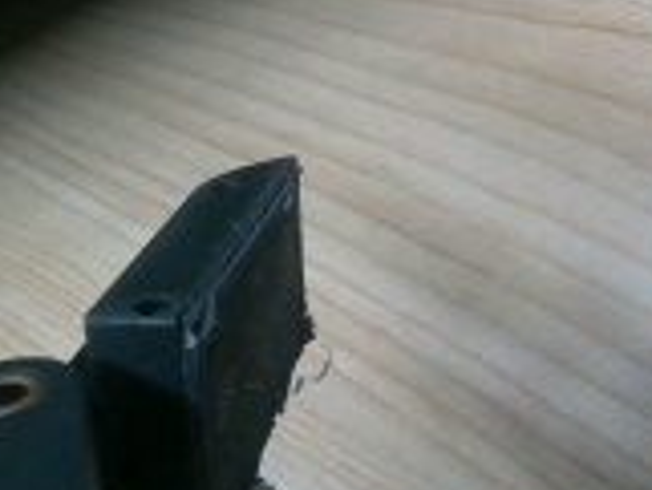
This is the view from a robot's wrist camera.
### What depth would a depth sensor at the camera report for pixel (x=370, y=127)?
16.4 centimeters from the camera.

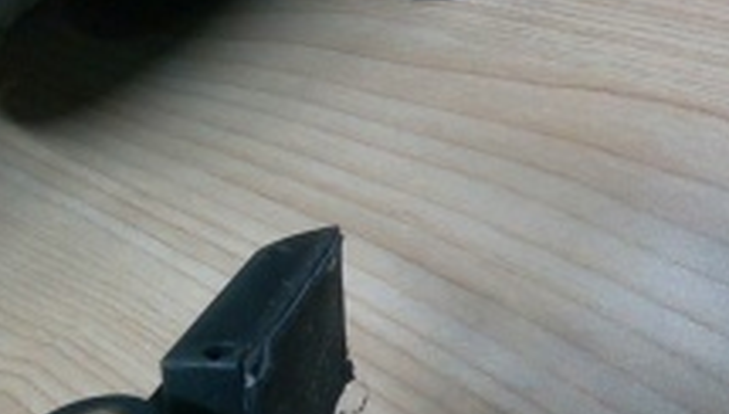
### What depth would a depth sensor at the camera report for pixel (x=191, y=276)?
16.9 centimeters from the camera.

